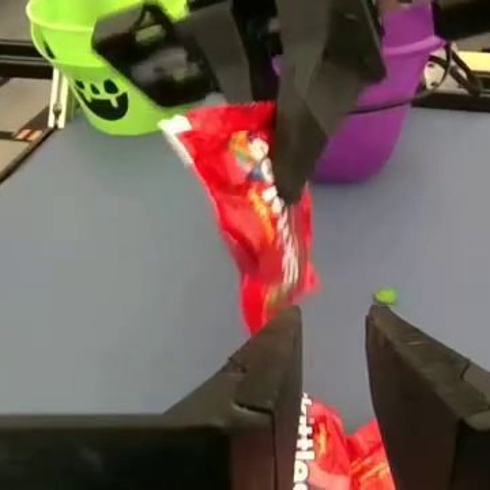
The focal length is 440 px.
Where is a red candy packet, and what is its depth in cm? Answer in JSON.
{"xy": [221, 138], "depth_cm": 13.7}
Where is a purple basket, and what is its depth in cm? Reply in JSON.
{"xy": [357, 151], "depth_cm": 36.9}
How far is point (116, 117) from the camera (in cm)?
45.0
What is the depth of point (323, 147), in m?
0.17
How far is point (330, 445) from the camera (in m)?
0.22
